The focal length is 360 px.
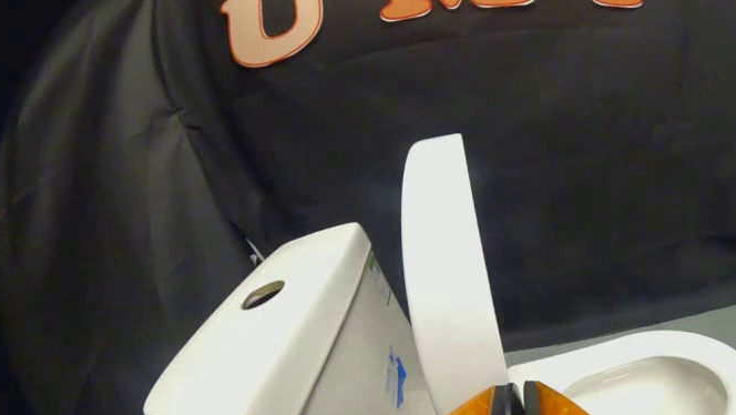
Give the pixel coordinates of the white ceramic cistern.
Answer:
(282, 343)

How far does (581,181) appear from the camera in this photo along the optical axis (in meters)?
0.879

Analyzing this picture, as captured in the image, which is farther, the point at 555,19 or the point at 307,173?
the point at 307,173

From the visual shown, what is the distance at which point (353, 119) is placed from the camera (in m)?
0.977

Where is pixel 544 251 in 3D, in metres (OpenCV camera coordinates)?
(0.521, 0.148, 0.980)

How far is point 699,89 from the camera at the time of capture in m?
0.690

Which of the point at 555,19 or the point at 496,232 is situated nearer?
the point at 555,19

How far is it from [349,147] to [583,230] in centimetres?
73.5

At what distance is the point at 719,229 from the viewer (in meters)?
0.770

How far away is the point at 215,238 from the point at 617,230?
124.0 cm

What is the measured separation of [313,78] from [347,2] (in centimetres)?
25.7

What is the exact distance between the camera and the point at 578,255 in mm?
957

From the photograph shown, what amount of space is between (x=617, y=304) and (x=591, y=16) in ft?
3.566

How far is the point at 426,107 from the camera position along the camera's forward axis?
91.3 centimetres

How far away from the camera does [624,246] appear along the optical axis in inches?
35.58

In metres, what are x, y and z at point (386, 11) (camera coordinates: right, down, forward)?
(-0.012, -0.587, 0.841)

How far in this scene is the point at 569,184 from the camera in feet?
2.925
